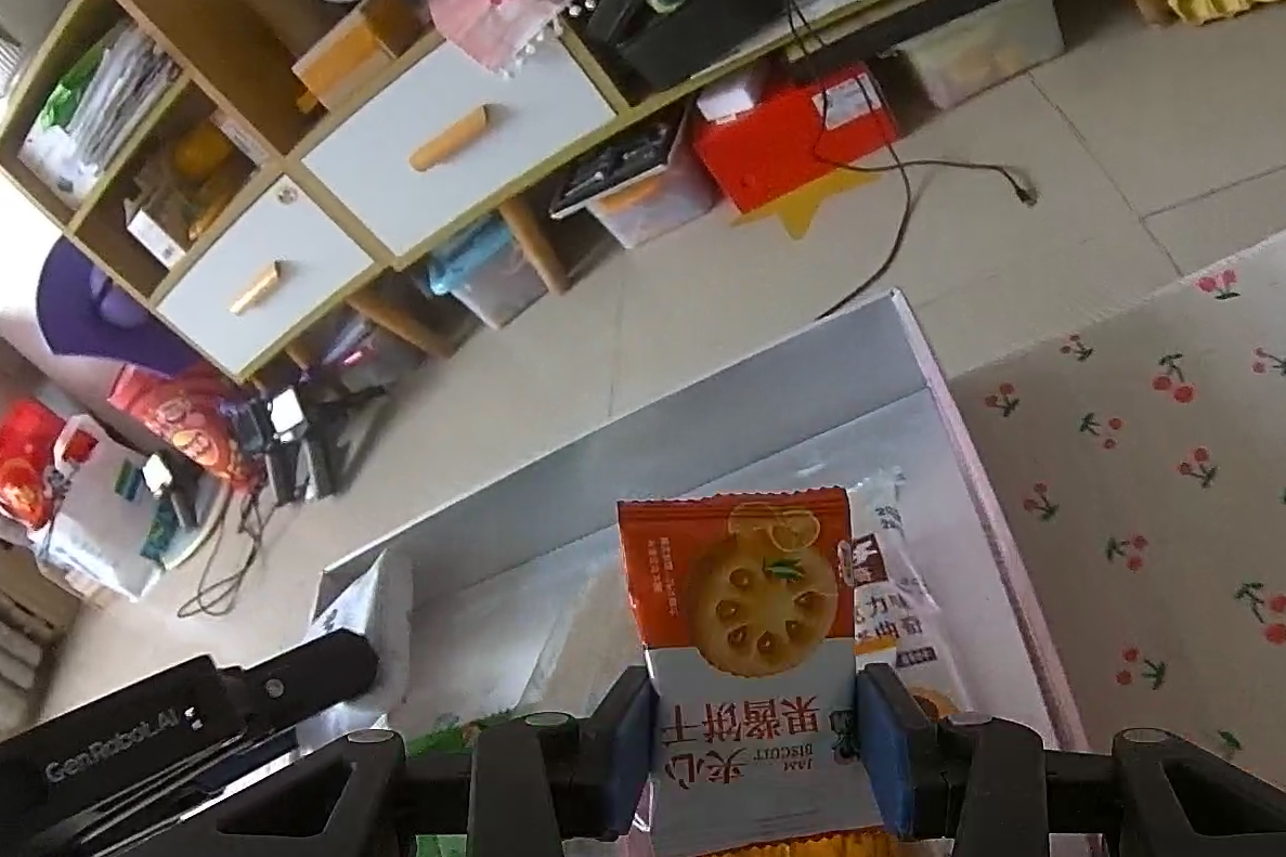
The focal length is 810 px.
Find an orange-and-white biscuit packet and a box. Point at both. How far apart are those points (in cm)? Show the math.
Orange-and-white biscuit packet: pixel (742, 595), depth ≈ 12.8 cm
Box: pixel (1007, 38), depth ≈ 83.0 cm
Gap in the image plane ≈ 63.3 cm
Depth gap = 83.0 - 12.8 = 70.2 cm
Total distance = √(gap in the image plane² + depth gap²) = √(63.3² + 70.2²) = 94.5 cm
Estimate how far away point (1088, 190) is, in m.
0.726
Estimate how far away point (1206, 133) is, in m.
0.691
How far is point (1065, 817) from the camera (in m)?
0.084
